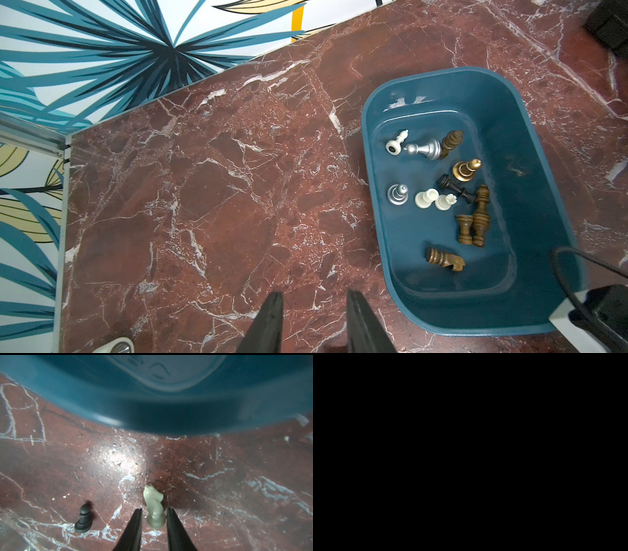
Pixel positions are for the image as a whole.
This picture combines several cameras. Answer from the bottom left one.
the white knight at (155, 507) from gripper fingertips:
0.5 centimeters
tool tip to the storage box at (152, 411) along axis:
2.2 centimeters
